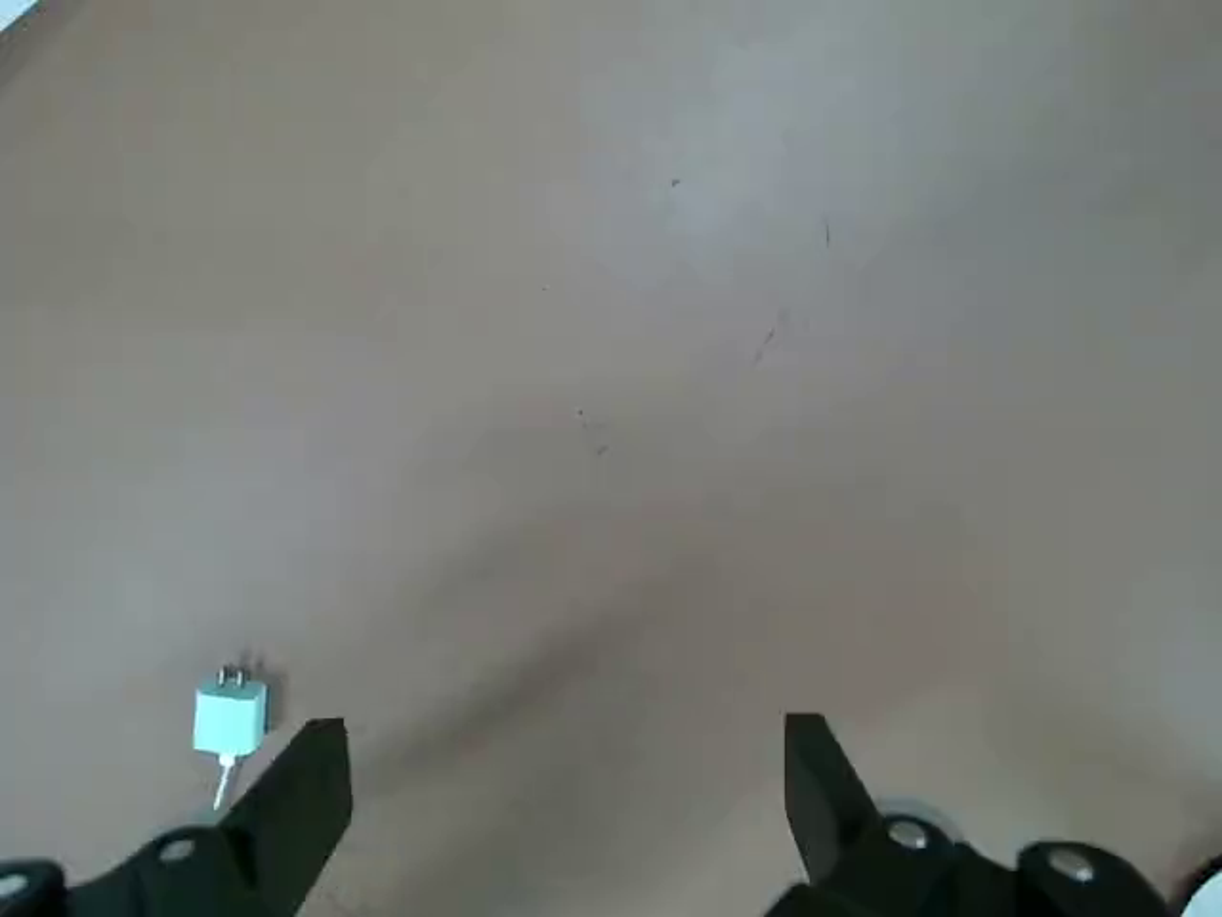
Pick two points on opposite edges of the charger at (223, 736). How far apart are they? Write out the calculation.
Actual size ~ 4.5 cm
Edge pixels: (194, 735), (263, 739)
Size in pixels = sqrt((263 - 194)**2 + (739 - 735)**2) = 69 px
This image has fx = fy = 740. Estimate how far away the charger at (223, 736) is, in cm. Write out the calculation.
Distance from the camera = focal length * actual size / size in pixels = 740 * 4.5 / 69 = 48.3 cm
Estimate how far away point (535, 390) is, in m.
0.482
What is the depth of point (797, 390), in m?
0.480
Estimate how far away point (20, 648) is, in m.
0.522
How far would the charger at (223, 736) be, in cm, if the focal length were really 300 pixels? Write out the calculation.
Distance from the camera = focal length * actual size / size in pixels = 300 * 4.5 / 69 = 19.6 cm
